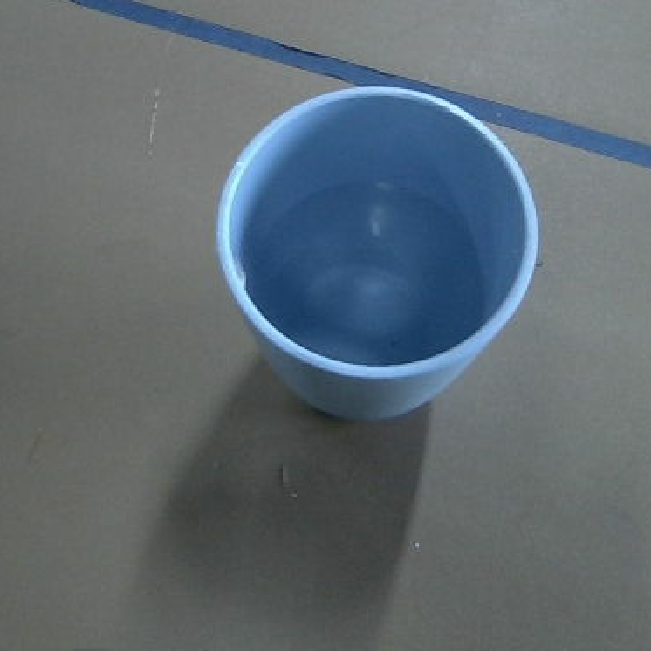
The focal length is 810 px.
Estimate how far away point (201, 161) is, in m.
0.329
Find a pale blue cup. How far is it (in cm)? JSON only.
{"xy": [377, 227], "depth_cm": 27.1}
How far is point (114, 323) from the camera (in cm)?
30.0
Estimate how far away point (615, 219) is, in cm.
30.9
